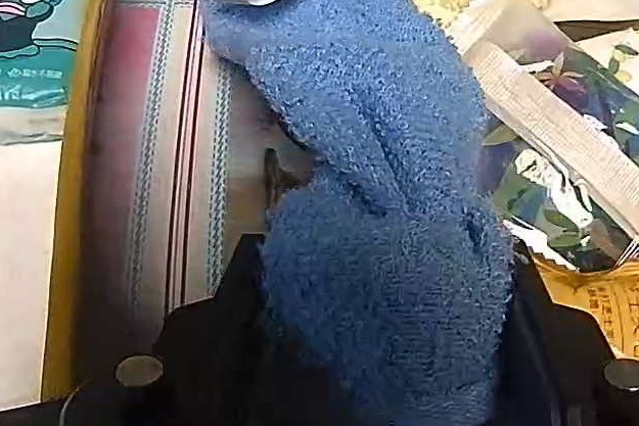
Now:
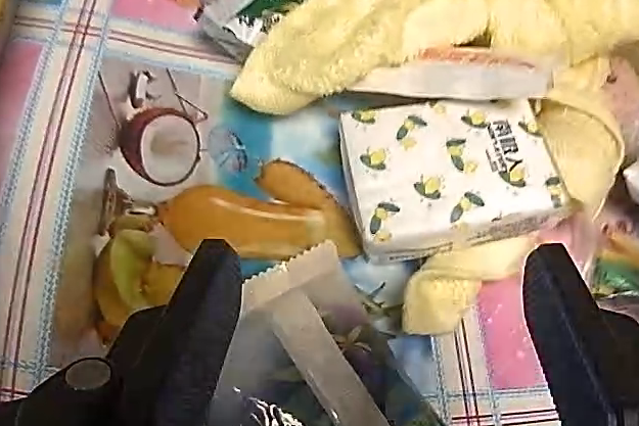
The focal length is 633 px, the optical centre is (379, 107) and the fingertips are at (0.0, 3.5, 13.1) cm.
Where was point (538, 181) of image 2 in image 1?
out of view
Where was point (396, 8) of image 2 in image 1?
out of view
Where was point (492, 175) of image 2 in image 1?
out of view
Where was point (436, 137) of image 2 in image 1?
out of view
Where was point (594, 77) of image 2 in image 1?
out of view
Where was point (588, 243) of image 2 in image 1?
out of view
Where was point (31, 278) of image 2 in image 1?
[186, 289]
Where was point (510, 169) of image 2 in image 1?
out of view
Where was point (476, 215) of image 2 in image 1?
out of view
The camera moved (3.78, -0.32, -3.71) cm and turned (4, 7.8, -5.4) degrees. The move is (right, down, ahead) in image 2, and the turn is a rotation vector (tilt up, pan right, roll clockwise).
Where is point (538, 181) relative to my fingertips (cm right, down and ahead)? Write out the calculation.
Match in image 1: out of view, so can't triangulate
Depth ≈ 21.8 cm
Right of the camera = (x − centre x) × depth ÷ focal length = (538 − 379) × 21.8 ÷ 633 = 5.5 cm
Down from the camera = (y − centre y) × depth ÷ focal length = (181 − 107) × 21.8 ÷ 633 = 2.5 cm
From the fingertips = (right, down, depth) − fingertips = (5.5, 2.5, 21.8) − (0.0, 3.5, 13.1) = (5.5, -1.0, 8.7) cm
Between the fingers? no
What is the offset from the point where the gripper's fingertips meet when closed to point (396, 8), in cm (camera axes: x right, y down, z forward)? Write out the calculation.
Match in image 1: out of view, so can't triangulate
Depth ≈ 25.9 cm
Right of the camera = (x − centre x) × depth ÷ focal length = (396 − 379) × 25.9 ÷ 633 = 0.7 cm
Down from the camera = (y − centre y) × depth ÷ focal length = (8 − 107) × 25.9 ÷ 633 = -4.1 cm
From the fingertips = (right, down, depth) − fingertips = (0.7, -4.1, 25.9) − (0.0, 3.5, 13.1) = (0.7, -7.6, 12.8) cm
Between the fingers? no
